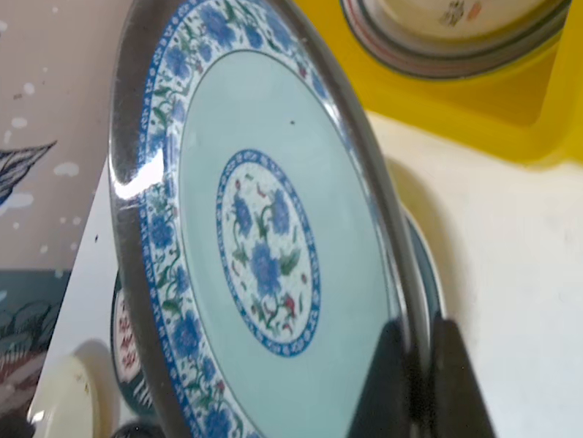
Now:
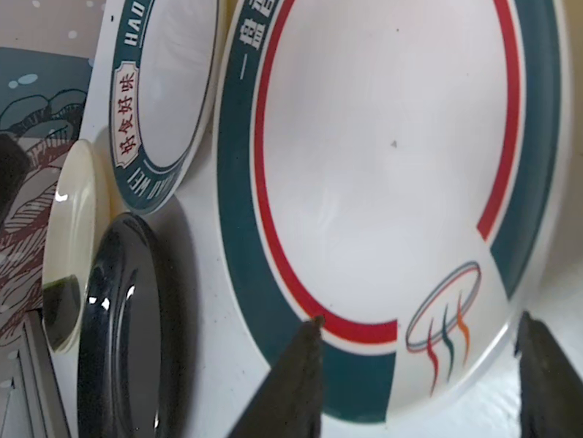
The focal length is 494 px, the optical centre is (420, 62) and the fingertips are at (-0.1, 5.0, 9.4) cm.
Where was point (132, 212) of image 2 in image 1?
[142, 420]
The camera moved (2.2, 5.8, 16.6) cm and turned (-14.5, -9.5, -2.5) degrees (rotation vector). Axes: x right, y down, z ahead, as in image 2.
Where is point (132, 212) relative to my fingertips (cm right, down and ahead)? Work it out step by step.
In image 1: (142, 420)
Lens distortion: small
With the camera's turn undone = (142, 420) rotated by (14.5, 9.5, 2.5) degrees = (258, 231)
Shift in x = 258 - 132 = 126 px
Pixels from centre = 258 - 420 = -162 px
Depth = (focal length · move right - pixels from centre · move ahead) / shift = (494 · 2.2 - (-162) · 16.6) / 126 = (1086.8 - (-2689.2)) / 126 = 3776 / 126 = 30.0 cm
Right of the camera ≈ -17.6 cm
Down from the camera ≈ 8.6 cm
From the fingertips = (right, down, depth) - fingertips = (-17.6, 8.6, 30.0) - (-0.1, 5.0, 9.4) = (-17.5, 3.6, 20.6) cm
If I closed now, would that point be between the fingertips? no
